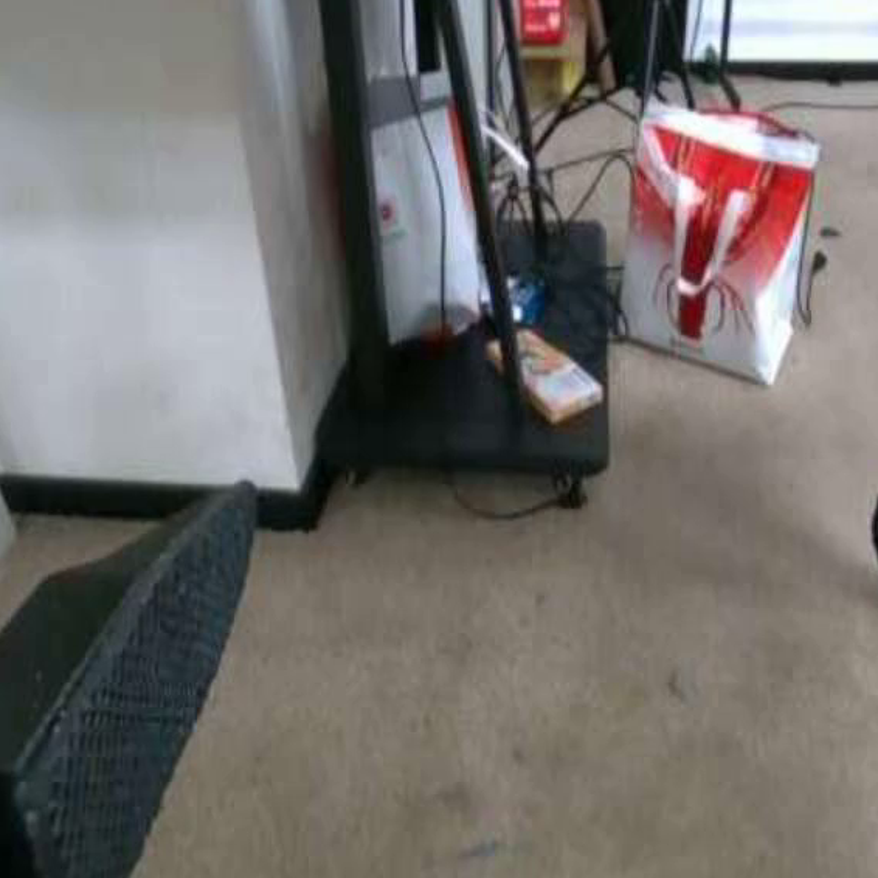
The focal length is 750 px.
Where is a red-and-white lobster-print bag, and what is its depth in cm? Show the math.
Pixel: (725, 179)
Endpoints: (630, 229), (800, 254)
Apparent size = √((800 − 630)² + (254 − 229)²) = 172 px
True size ≈ 27.7 cm
Distance from the camera = focal length × true size ÷ apparent size = 750 × 27.7 ÷ 172 = 120.8 cm
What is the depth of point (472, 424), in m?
1.076
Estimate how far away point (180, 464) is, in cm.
102.7
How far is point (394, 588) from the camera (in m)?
0.966
